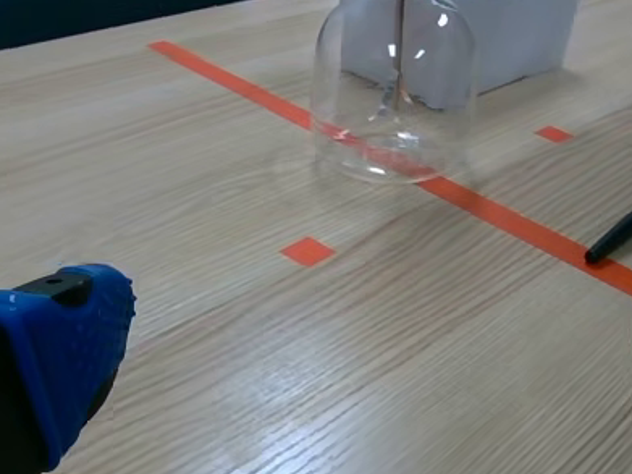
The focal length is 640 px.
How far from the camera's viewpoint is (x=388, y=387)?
237 mm

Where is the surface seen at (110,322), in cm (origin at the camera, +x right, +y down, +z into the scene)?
(-3.3, 1.4, 10.3)

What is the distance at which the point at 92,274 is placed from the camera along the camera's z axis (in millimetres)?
100

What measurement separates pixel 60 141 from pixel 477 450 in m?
0.317

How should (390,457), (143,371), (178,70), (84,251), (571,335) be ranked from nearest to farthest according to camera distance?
(390,457) → (143,371) → (571,335) → (84,251) → (178,70)

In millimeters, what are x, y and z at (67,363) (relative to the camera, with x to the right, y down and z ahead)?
(-37, 19, 92)

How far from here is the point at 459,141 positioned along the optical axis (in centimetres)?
37.4

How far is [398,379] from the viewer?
24.0cm

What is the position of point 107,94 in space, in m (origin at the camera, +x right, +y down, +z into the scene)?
(-0.149, -0.101, 0.468)

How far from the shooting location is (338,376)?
0.241m

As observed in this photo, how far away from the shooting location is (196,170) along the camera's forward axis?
0.377 meters

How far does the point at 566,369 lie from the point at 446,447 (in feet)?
0.216

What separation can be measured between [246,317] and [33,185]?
169 millimetres

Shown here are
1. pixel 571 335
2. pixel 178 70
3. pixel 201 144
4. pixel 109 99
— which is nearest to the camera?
pixel 571 335

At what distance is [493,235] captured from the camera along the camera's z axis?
0.325m

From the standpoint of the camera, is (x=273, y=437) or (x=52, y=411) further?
(x=273, y=437)

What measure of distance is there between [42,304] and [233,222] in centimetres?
24.5

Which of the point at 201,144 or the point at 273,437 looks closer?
the point at 273,437

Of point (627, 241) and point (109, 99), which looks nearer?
point (627, 241)

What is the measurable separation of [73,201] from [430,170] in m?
0.197

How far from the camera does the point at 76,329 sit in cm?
9.4

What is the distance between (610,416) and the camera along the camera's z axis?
0.226 meters
